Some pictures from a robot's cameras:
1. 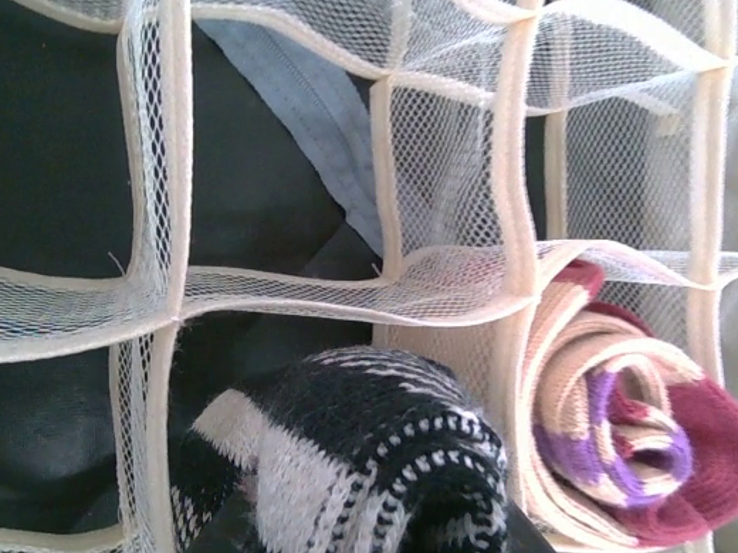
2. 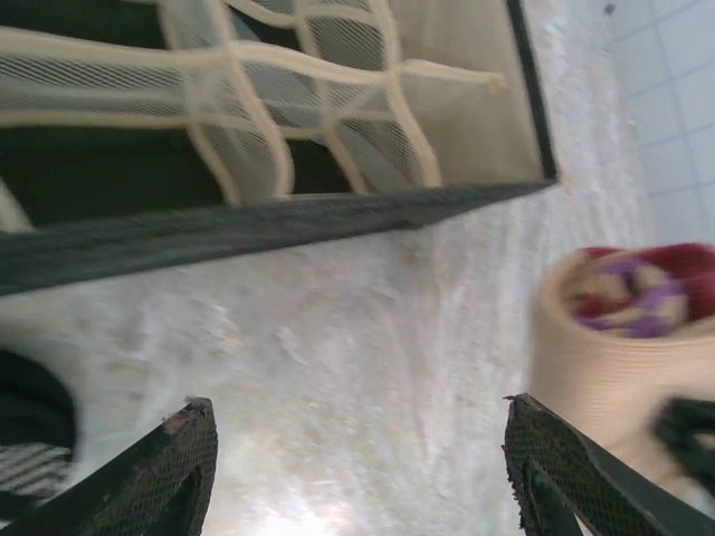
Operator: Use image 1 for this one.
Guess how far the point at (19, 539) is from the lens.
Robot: About 14.8 cm from the camera.
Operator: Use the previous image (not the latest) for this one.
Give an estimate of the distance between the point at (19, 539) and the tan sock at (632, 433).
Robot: Close to 16.4 cm.
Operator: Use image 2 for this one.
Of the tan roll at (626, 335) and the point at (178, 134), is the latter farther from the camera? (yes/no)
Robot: yes
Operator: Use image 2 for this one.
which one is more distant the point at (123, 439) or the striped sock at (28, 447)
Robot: The point at (123, 439) lies farther out.
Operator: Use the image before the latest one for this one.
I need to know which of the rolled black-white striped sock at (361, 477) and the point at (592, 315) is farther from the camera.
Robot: I think the point at (592, 315).
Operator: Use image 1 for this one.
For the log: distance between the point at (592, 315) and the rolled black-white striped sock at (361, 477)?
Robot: Straight line: 10.0 cm.
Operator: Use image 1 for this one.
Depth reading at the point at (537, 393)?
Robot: Somewhere near 13.4 cm.
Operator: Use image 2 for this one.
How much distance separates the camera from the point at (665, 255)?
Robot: Depth: 13.9 cm.
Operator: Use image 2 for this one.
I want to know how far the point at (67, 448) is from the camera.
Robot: I'd say 17.2 cm.
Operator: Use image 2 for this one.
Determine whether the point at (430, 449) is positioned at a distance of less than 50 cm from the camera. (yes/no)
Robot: yes
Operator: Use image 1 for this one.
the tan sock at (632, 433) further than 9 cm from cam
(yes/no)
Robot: yes
